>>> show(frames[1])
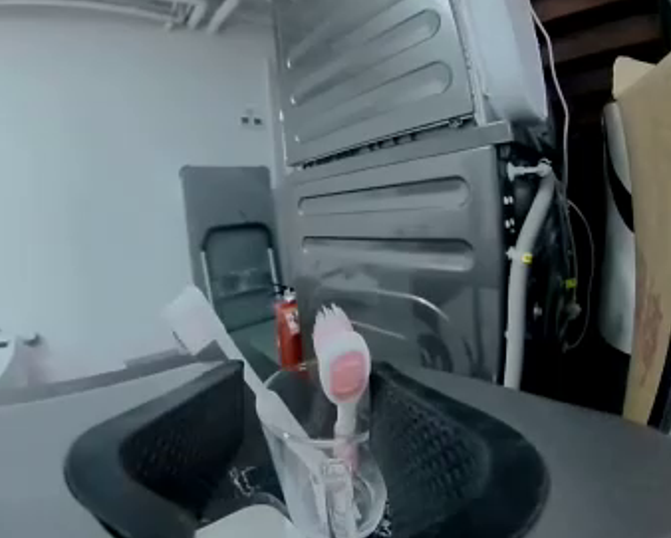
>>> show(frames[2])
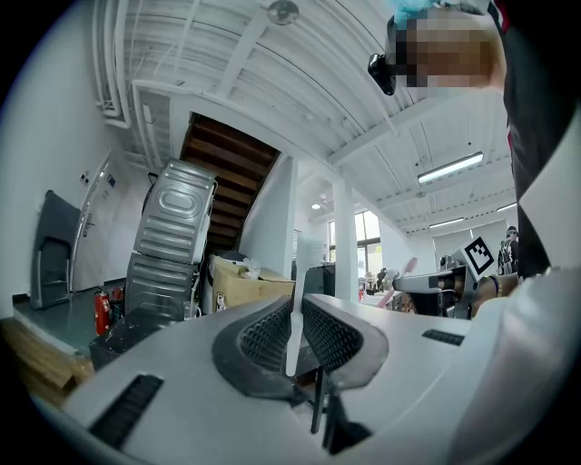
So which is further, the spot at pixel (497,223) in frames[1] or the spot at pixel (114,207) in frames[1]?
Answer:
The spot at pixel (114,207) in frames[1]
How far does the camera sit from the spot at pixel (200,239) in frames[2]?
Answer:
39.8 inches
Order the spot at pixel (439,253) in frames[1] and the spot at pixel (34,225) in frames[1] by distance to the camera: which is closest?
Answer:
The spot at pixel (439,253) in frames[1]
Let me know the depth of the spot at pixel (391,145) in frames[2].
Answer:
61.6 inches
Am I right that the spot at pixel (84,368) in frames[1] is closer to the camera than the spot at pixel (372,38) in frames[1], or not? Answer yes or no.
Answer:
No
